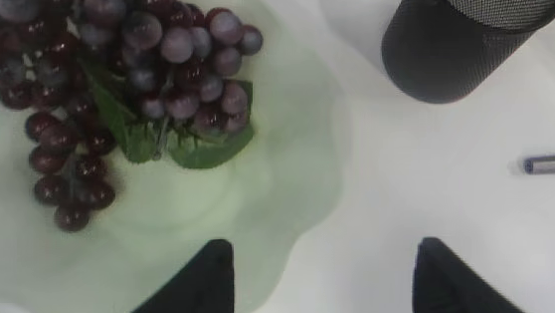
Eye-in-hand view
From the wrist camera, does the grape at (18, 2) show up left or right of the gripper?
Left
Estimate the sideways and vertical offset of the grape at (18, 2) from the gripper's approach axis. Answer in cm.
Left by 14.0 centimetres / up by 5.2 centimetres
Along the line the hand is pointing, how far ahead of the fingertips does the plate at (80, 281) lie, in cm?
13.9 centimetres
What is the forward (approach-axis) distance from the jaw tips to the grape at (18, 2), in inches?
5.2 inches
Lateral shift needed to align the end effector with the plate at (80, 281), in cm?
Left by 14.2 centimetres
